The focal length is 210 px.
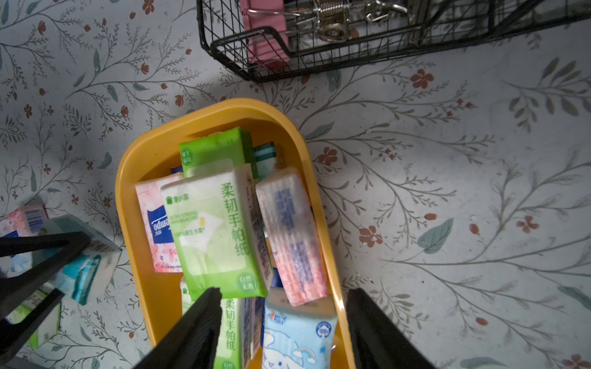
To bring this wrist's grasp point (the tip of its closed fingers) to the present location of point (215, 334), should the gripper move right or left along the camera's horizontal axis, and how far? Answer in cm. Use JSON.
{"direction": "left", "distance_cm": 3.1}

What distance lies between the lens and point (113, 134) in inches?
10.26

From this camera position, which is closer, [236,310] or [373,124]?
[236,310]

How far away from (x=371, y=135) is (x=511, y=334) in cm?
18.7

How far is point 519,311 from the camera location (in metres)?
0.164

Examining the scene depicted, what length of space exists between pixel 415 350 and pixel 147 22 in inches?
13.23

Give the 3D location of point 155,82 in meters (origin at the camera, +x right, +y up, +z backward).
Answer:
(-0.150, 0.105, -0.237)

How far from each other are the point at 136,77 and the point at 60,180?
0.189 metres

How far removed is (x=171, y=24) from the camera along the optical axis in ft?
0.740

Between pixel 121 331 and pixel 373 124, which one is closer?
pixel 373 124

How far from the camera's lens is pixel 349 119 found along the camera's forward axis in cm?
18.5

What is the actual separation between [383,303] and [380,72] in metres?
0.193

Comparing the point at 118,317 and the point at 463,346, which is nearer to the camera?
the point at 463,346

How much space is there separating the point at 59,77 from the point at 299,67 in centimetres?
33.0

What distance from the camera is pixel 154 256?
0.181 m

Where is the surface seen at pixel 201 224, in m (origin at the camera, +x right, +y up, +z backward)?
(-0.052, -0.025, -0.127)

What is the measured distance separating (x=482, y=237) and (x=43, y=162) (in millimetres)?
531

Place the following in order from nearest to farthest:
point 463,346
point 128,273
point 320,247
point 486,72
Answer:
point 320,247 < point 486,72 < point 463,346 < point 128,273

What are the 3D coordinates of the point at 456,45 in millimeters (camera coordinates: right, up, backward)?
(128, 95, -155)

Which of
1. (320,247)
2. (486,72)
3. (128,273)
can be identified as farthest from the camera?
(128,273)

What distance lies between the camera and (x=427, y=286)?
0.180 m

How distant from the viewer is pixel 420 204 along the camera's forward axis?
17.6 cm

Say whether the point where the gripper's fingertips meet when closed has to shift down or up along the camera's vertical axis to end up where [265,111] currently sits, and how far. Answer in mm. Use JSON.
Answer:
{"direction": "up", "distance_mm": 92}

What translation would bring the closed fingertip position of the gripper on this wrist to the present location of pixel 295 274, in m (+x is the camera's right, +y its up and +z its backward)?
(0.005, -0.004, -0.035)

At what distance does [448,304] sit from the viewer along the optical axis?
0.177 m

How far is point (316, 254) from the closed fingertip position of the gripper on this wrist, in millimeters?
39

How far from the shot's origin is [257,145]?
0.188 metres
